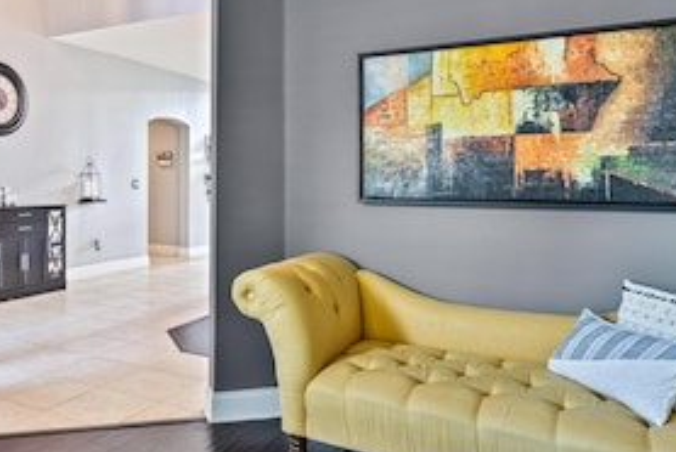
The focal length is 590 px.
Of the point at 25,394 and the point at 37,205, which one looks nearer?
the point at 25,394

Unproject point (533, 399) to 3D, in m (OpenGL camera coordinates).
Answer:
(0.61, -0.57, -2.24)

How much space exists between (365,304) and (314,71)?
1.18 meters

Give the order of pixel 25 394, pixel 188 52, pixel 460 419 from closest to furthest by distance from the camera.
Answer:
1. pixel 460 419
2. pixel 25 394
3. pixel 188 52

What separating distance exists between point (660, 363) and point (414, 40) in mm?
1571

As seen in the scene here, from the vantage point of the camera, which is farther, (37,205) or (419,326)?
(37,205)

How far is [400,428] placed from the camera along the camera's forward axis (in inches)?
88.5

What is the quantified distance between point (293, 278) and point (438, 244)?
76cm

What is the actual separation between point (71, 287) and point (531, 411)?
553 centimetres

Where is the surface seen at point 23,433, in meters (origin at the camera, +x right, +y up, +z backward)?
(-1.50, -0.99, -2.62)

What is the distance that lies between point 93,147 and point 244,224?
504 centimetres

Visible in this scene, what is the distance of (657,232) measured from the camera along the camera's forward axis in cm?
261

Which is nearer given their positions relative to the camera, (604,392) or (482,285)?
(604,392)

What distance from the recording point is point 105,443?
2613mm

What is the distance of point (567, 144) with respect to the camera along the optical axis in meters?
2.64

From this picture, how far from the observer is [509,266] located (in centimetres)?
279

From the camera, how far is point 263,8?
295cm

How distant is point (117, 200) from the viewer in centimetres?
759

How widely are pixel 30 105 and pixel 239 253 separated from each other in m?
4.65

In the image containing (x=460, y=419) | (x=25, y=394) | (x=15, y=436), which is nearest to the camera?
(x=460, y=419)

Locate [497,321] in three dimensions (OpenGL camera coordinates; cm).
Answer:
(61, -39, -273)

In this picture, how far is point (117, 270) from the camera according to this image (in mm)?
7544

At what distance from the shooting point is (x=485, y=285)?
2830mm
